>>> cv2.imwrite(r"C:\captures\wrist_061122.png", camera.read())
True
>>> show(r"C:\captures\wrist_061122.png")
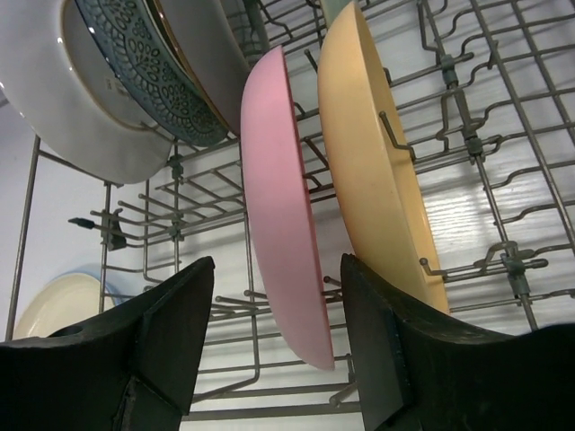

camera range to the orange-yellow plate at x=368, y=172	13.0 cm.
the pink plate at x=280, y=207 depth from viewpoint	14.0 cm.
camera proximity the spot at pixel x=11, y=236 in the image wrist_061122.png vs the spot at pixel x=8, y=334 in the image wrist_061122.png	The spot at pixel x=8, y=334 in the image wrist_061122.png.
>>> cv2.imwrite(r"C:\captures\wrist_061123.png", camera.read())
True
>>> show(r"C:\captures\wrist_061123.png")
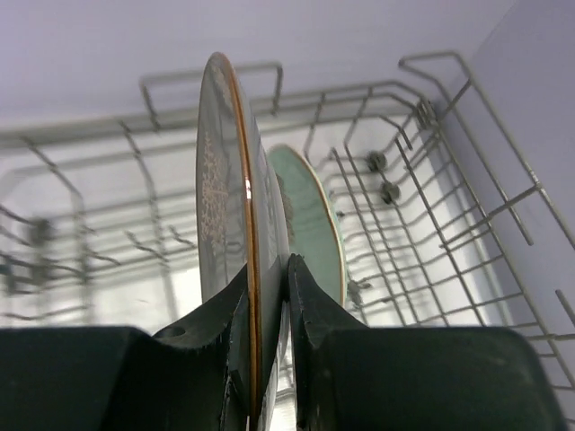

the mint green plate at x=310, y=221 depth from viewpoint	28.7 cm.
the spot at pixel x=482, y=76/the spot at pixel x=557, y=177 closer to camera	The spot at pixel x=557, y=177.
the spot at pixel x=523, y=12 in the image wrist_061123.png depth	45.9 cm.
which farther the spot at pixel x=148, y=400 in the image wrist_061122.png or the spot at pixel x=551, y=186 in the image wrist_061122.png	The spot at pixel x=551, y=186 in the image wrist_061122.png.
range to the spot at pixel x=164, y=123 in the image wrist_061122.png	27.0 cm.
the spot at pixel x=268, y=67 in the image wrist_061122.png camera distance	16.3 cm.
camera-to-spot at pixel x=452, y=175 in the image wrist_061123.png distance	58.4 cm.
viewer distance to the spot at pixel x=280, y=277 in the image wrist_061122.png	14.7 cm.
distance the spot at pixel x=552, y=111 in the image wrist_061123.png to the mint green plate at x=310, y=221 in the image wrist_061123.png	37.1 cm.
